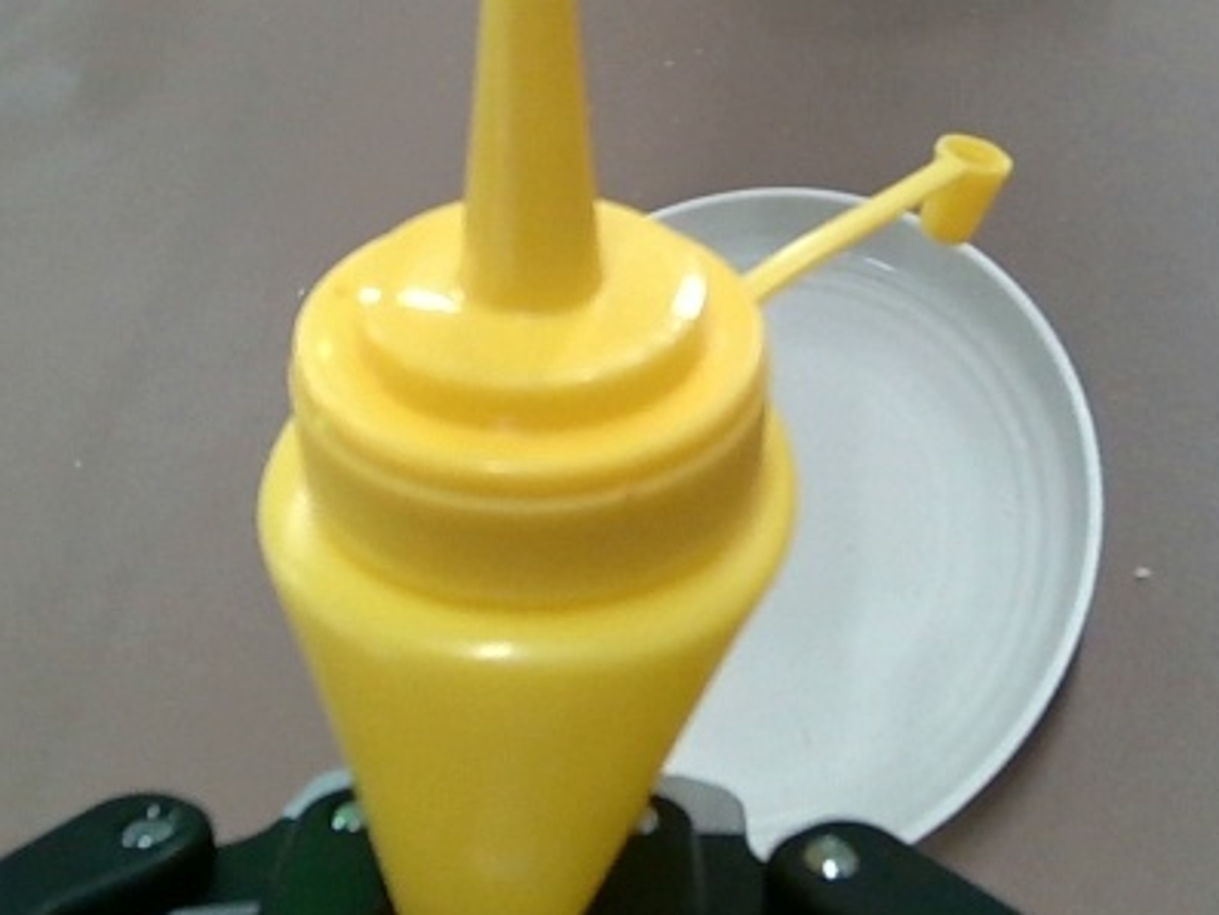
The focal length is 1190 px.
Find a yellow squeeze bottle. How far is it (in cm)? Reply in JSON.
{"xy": [526, 492], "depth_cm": 8.7}
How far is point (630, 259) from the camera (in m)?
0.097
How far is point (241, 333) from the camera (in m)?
0.465
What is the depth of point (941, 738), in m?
0.281
